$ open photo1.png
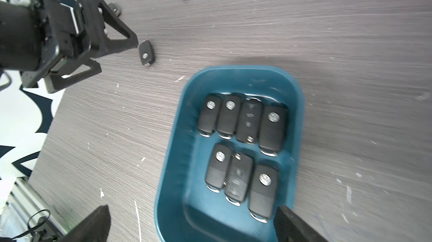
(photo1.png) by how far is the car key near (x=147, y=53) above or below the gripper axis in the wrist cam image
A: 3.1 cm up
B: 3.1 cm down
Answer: A
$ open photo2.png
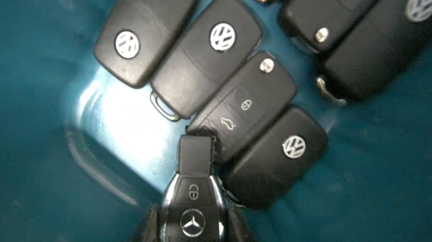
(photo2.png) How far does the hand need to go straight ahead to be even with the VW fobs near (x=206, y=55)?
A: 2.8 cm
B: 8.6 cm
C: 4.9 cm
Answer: A
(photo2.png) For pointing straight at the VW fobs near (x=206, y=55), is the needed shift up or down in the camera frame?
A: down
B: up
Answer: B
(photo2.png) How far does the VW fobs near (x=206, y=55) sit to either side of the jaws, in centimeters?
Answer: 0.3 cm to the right
